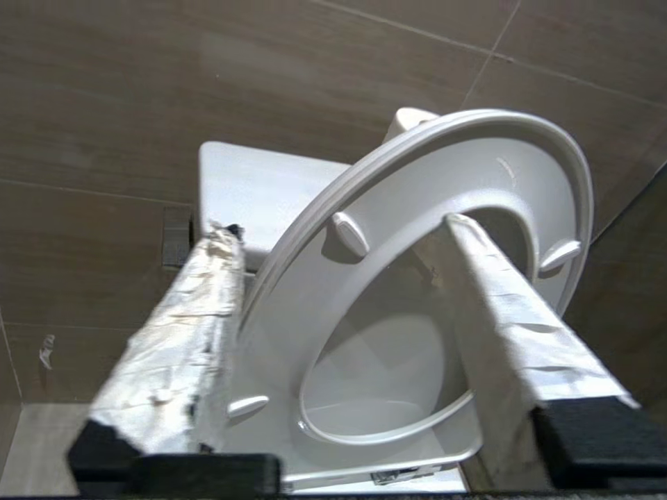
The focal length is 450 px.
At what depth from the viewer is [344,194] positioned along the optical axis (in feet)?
1.114

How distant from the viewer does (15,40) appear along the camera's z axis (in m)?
0.462

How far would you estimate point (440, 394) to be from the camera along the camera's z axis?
1.778 ft

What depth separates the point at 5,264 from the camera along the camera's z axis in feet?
2.226

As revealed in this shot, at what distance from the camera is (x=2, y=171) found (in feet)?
1.855

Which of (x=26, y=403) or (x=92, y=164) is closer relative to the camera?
(x=92, y=164)

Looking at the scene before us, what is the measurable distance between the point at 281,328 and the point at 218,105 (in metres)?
0.322

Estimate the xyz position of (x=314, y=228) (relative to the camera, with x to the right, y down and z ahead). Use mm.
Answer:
(-15, -17, 348)

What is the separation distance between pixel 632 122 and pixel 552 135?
0.446 m

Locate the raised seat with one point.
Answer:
(410,209)

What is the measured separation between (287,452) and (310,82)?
1.458ft

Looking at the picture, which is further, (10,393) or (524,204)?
(10,393)

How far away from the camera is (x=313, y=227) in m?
0.348

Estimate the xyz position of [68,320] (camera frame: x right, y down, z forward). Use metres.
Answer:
(-0.496, 0.132, 0.804)

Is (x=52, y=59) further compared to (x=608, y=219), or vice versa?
(x=608, y=219)

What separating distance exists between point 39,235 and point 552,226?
688 millimetres

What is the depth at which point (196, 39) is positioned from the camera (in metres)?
0.505

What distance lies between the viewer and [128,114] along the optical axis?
55.2 centimetres
